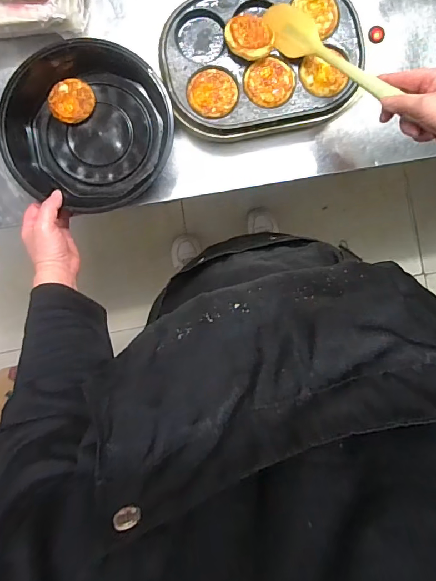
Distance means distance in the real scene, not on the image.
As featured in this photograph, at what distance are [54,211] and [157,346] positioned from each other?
0.28 metres

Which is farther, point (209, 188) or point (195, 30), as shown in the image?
point (209, 188)

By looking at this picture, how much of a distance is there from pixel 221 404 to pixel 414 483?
0.343 feet

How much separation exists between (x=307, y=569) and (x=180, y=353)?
141mm

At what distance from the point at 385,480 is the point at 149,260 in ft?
4.07

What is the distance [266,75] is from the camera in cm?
47.9

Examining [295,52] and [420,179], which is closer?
[295,52]

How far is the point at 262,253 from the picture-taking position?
470 mm

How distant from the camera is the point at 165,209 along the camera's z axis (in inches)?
53.50

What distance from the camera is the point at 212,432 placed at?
0.803 feet

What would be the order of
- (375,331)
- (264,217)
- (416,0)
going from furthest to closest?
(264,217) → (416,0) → (375,331)

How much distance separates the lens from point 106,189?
1.837 ft

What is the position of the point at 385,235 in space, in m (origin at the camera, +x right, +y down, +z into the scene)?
(0.575, -0.201, 1.360)

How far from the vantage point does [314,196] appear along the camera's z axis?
1330mm

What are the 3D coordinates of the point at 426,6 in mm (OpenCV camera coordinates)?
(317, -428, 523)

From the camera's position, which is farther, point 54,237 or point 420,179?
point 420,179

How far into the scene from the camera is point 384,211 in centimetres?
132.9

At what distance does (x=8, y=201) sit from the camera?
0.58m

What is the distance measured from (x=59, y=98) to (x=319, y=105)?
36.3 centimetres

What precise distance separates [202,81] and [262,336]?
1.170 feet

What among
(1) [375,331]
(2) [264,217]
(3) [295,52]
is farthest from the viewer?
(2) [264,217]

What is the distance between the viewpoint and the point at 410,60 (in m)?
0.54

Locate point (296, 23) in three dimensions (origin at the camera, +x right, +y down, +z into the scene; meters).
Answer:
(0.101, -0.339, 0.447)
